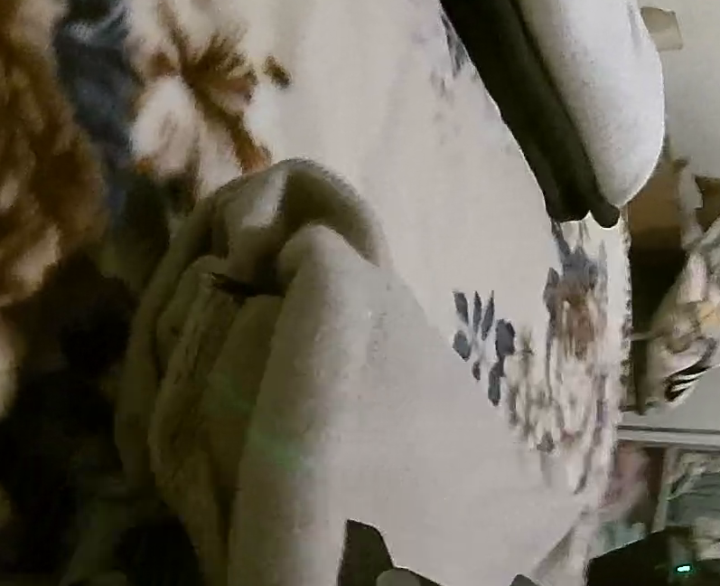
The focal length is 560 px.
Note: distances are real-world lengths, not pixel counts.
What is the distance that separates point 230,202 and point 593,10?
306 millimetres

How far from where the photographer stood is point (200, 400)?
100 mm

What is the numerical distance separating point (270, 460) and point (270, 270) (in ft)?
0.137

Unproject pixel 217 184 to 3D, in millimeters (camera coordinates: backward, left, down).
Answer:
(-143, 37, -29)

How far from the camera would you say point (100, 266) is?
0.367 ft

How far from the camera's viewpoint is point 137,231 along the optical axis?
12.1cm

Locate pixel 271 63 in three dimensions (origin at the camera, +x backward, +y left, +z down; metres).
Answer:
(-0.163, 0.025, -0.072)

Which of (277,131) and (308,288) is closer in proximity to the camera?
(308,288)

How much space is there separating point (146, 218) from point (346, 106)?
0.323 ft

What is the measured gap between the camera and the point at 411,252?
22.5 centimetres

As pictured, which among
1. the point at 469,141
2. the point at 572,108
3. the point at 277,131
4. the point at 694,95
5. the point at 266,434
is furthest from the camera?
the point at 694,95

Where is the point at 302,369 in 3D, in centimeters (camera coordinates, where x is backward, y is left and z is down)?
(-9.1, 0.9, 1.3)

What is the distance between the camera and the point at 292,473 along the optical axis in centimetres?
8.2

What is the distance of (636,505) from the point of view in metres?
2.424

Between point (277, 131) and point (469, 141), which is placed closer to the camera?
point (277, 131)

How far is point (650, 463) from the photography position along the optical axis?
7.940 feet

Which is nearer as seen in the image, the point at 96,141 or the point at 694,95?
the point at 96,141

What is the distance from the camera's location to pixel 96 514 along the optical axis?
0.102 meters

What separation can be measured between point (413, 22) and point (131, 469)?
0.230 meters

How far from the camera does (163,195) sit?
128 millimetres

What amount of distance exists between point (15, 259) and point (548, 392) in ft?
1.185

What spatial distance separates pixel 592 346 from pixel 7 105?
52.2 centimetres

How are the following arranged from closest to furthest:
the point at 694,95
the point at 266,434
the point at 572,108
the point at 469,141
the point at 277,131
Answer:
the point at 266,434 → the point at 277,131 → the point at 469,141 → the point at 572,108 → the point at 694,95
